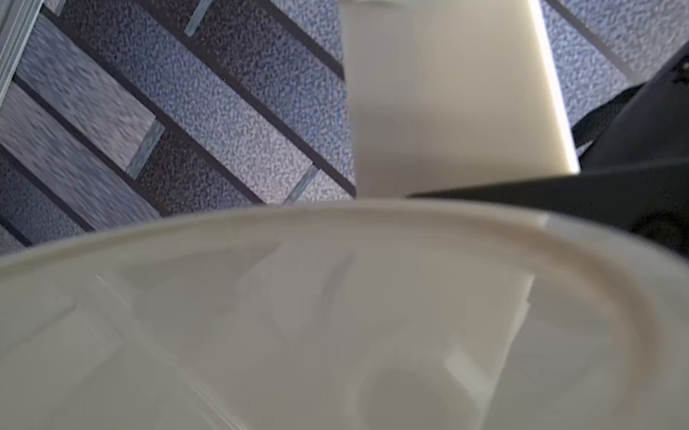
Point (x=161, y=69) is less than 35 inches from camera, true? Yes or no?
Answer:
yes
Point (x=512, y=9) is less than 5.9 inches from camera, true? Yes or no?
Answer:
yes
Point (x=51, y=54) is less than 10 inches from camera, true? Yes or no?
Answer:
no
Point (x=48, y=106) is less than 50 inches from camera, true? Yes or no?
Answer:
yes
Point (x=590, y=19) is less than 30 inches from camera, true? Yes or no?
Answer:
yes
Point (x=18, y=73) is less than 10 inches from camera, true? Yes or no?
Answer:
no
